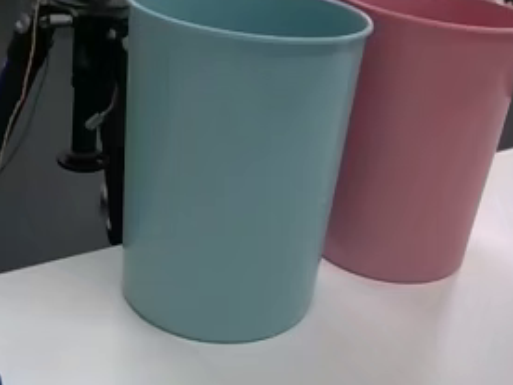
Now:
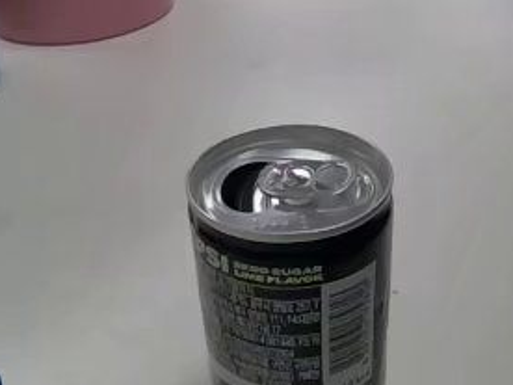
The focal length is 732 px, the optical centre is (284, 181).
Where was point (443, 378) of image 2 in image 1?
out of view
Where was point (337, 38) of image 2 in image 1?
out of view
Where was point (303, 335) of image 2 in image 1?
out of view
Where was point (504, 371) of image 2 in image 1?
out of view
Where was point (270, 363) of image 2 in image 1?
out of view
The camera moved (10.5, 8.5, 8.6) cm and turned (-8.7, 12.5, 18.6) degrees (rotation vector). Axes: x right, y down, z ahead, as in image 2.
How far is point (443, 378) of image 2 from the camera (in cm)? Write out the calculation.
Same point in image 1: out of view, so can't triangulate
Depth by eye ≈ 25.9 cm
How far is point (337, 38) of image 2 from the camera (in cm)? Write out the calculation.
Same point in image 1: out of view, so can't triangulate
Depth by eye ≈ 53.2 cm
